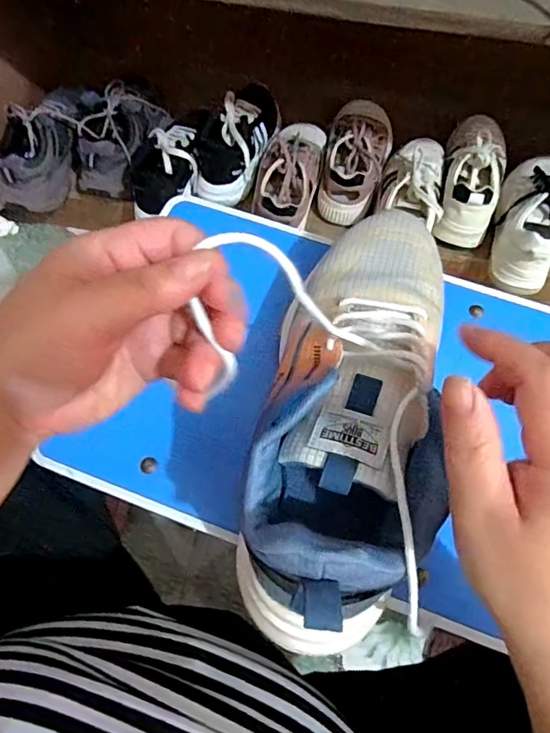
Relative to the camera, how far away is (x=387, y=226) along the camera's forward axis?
1.086 ft

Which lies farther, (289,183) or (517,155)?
(517,155)

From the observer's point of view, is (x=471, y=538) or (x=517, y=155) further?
(x=517, y=155)

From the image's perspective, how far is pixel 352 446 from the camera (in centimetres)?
25.3

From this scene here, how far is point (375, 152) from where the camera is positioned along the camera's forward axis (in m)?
0.779

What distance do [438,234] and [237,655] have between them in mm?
658

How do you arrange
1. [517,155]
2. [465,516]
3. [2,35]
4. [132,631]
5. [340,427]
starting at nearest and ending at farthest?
[465,516]
[340,427]
[132,631]
[2,35]
[517,155]

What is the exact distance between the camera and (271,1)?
0.503m

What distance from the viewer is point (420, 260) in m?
0.322

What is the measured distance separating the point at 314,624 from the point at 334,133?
79.7 centimetres

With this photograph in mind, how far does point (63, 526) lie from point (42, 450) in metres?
0.119

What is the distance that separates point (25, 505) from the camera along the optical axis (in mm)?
383

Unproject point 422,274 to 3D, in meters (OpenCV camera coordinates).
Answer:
(0.095, -0.059, 0.319)

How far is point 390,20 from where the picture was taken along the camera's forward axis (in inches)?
19.64

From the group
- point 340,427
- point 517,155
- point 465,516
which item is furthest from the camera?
point 517,155

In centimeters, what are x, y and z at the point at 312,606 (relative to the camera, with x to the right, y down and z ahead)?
(1.5, 9.4, 19.6)

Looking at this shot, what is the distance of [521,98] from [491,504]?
3.100 feet

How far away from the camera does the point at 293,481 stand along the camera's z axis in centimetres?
28.5

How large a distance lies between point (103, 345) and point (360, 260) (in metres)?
0.192

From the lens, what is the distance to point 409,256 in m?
0.323

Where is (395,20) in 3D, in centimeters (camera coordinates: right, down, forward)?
(12.0, -34.6, 49.9)

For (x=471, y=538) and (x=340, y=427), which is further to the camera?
(x=340, y=427)

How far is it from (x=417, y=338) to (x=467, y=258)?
0.593m
